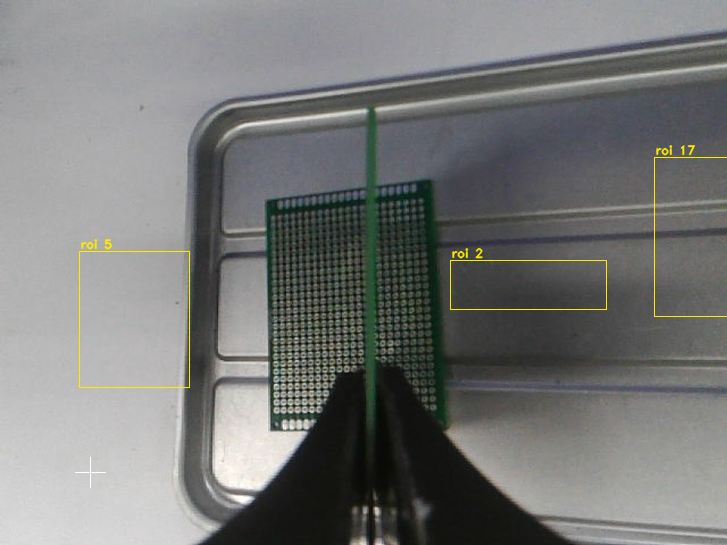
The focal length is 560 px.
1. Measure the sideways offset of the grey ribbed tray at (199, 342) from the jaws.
Left by 6.1 centimeters.
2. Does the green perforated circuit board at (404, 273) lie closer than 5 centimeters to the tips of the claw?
No.
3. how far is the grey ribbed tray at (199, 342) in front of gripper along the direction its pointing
8.0 centimeters.
